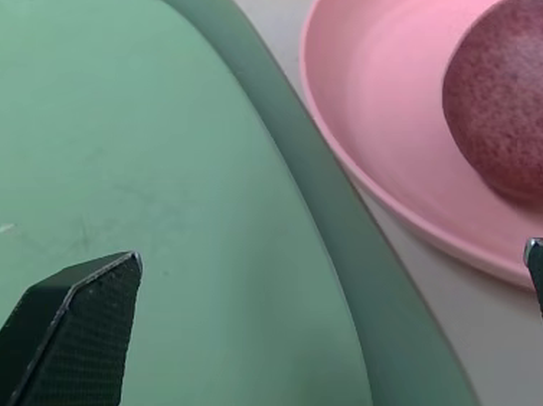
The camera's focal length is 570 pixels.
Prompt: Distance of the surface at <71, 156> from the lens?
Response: Close to 21 cm.

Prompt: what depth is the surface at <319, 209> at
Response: About 19 cm.

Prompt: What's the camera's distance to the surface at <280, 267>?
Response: Looks like 18 cm.

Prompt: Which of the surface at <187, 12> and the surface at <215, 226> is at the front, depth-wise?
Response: I'd say the surface at <215, 226>.

